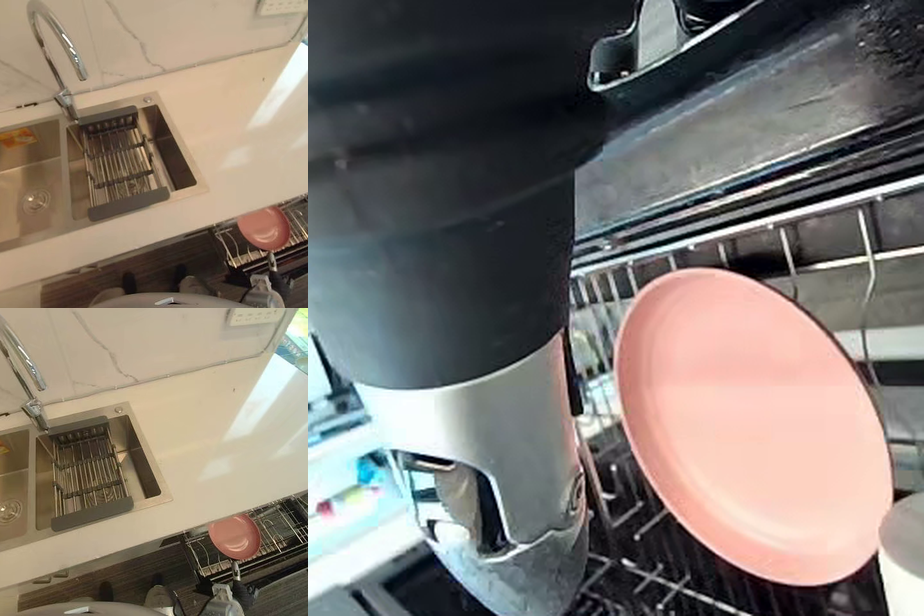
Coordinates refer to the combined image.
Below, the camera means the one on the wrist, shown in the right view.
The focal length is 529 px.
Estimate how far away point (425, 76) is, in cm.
9.2
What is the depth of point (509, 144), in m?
0.103
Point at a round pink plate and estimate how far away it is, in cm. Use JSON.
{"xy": [746, 423], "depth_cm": 36.3}
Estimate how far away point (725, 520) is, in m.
0.388
